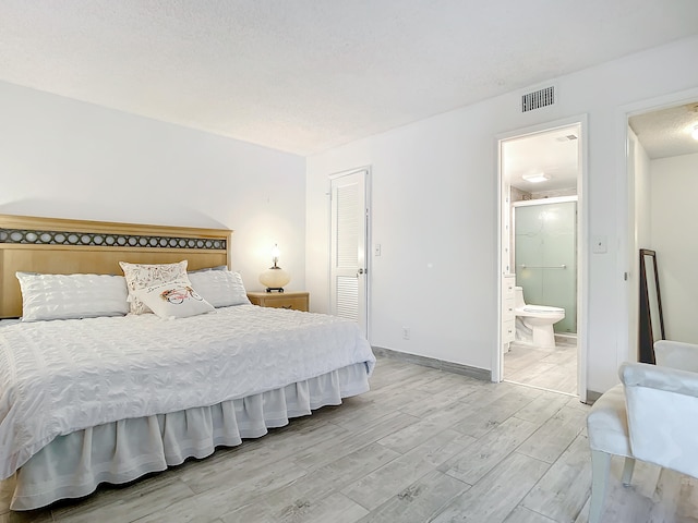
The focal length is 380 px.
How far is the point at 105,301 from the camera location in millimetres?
3148

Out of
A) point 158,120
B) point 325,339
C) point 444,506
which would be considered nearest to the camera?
point 444,506

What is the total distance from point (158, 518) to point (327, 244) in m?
3.77

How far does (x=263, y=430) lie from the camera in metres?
2.33

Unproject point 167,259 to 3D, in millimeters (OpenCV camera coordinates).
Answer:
(-1887, -17, 3994)

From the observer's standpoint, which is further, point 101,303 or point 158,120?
point 158,120

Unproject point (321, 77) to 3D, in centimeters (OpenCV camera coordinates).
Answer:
(-22, -147, 307)

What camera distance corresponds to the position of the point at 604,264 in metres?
2.86

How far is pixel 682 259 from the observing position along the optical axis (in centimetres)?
422

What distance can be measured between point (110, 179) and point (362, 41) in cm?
275

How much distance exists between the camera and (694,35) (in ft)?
8.18

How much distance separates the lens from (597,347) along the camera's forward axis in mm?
2887

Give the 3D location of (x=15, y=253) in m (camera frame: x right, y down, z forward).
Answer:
(-2.74, -0.07, 3.17)

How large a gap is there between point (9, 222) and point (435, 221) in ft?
12.2

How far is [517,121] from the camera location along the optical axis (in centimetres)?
332

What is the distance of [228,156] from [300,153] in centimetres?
103

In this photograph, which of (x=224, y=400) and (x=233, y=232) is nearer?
(x=224, y=400)

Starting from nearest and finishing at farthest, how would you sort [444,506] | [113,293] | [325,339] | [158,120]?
[444,506]
[325,339]
[113,293]
[158,120]

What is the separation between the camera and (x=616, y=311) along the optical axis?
2.80m

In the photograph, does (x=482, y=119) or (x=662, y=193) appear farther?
(x=662, y=193)

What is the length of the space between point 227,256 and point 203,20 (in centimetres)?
263

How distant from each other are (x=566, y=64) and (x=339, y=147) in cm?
269

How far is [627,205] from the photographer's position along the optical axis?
281cm
